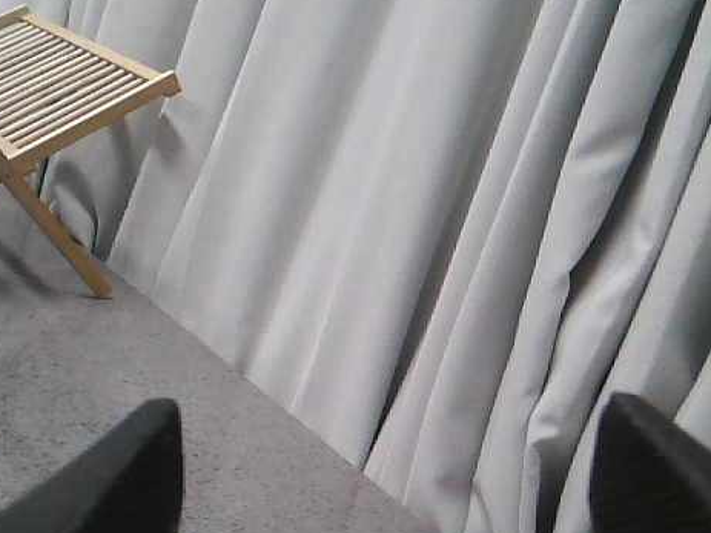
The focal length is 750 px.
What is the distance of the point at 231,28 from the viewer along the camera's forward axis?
0.863 m

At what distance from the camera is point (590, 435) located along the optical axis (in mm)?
541

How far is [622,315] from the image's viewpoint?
52.6 centimetres

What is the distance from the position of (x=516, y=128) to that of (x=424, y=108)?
0.341ft

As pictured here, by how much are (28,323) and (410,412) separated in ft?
1.281

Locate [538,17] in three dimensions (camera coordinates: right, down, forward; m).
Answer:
(0.145, -0.198, 0.588)

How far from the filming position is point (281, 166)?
0.800m

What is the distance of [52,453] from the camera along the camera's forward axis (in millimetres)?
577

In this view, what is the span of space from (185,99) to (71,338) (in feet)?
1.010

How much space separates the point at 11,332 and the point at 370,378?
342 mm

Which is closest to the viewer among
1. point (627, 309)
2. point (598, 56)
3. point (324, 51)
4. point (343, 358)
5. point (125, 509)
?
point (125, 509)

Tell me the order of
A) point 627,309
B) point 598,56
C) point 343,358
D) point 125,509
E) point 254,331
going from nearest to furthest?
point 125,509 < point 627,309 < point 598,56 < point 343,358 < point 254,331

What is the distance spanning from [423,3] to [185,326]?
17.84 inches

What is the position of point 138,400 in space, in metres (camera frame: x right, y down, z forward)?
(-0.193, 0.119, 0.695)

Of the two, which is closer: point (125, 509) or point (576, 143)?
point (125, 509)

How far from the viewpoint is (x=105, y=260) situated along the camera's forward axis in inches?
39.86

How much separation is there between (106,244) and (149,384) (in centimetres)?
34.6

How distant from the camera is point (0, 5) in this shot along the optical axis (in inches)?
47.83

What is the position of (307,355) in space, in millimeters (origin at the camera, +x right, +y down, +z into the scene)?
(-48, 91, 776)

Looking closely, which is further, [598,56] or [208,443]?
[208,443]

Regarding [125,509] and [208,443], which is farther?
[208,443]

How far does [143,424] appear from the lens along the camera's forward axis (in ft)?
0.335

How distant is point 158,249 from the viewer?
93.1cm
